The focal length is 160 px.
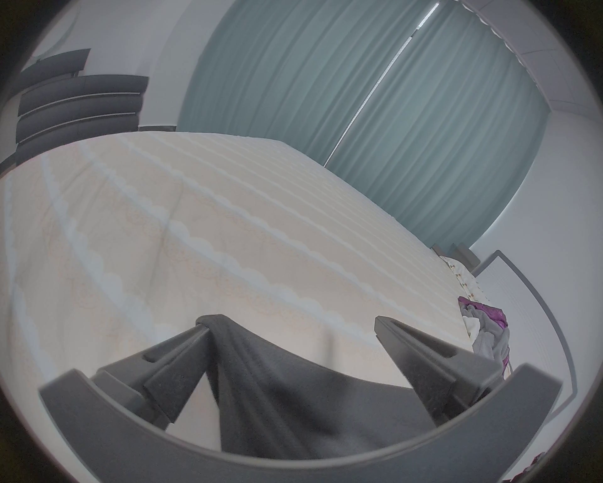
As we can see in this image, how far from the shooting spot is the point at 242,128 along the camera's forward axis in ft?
4.141

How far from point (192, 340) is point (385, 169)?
146.0 cm

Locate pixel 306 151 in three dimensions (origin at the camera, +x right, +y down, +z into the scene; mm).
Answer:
(46, -742, 1241)

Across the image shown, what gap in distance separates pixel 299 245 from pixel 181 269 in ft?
0.470

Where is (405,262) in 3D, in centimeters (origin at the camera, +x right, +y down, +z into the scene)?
(31.2, 6.2, 43.2)

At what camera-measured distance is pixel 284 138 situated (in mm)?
1231

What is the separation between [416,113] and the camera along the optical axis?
34.39 inches

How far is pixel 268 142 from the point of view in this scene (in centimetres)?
74.4

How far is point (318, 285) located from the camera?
0.179 m

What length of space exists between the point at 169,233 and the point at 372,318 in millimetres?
240

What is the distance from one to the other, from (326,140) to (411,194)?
2.756 feet

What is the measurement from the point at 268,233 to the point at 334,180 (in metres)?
0.712

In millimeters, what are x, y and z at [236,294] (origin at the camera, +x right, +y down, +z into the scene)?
(-52, 42, 122)

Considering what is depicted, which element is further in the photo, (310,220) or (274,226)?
(310,220)

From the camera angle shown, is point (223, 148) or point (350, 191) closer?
point (223, 148)

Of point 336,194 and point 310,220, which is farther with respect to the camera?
point 336,194

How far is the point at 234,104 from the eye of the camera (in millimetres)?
1165

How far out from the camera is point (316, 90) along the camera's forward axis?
0.993 m

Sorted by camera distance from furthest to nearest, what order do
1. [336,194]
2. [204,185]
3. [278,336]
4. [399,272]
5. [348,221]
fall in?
1. [336,194]
2. [348,221]
3. [399,272]
4. [204,185]
5. [278,336]

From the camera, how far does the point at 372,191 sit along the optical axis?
1.268 m

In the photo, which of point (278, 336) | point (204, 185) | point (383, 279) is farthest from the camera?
point (383, 279)

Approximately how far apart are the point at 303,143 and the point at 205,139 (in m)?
1.041

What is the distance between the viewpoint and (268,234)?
0.201 metres
